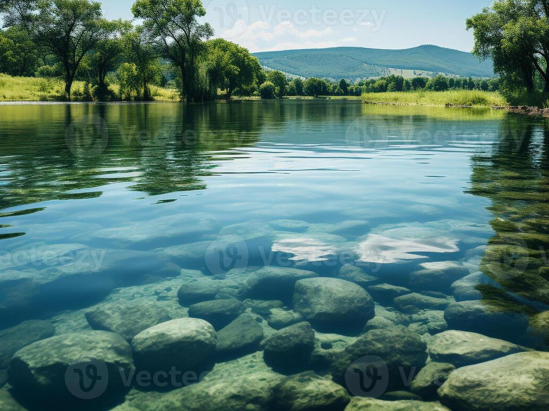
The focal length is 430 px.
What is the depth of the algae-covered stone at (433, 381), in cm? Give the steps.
Endpoints: (446, 362), (421, 397)
Real size: about 29.6 cm
Size in pixels = sqrt((446 - 421)^2 + (397 - 362)^2) = 43 px
Depth = focal length * real size / size in pixels = 430 * 29.6 / 43 = 296.0 cm
